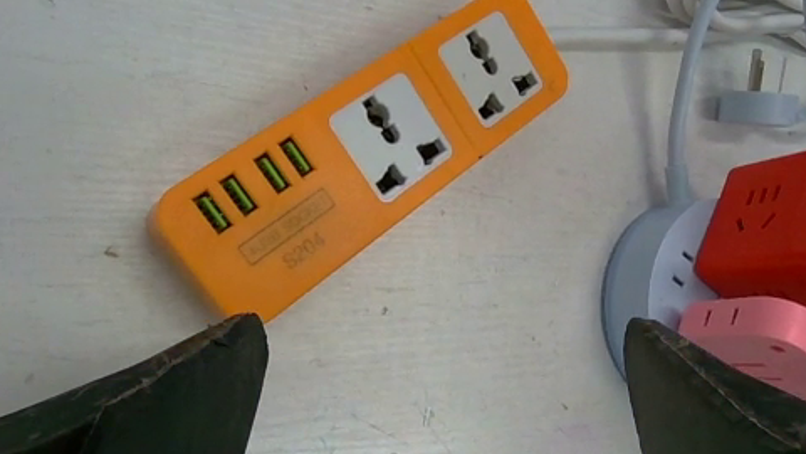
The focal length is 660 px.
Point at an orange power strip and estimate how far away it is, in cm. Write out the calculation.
Pixel: (361, 152)
Opposite edges: (323, 95), (410, 211)
Size in the image = sqrt((410 - 323)^2 + (211 - 95)^2) = 145 px
Actual size: about 4.7 cm
Distance = focal length * actual size / size in the image = 660 * 4.7 / 145 = 21.4 cm
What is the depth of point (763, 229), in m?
0.269
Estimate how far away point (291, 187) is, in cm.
20.6
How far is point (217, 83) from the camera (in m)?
0.226
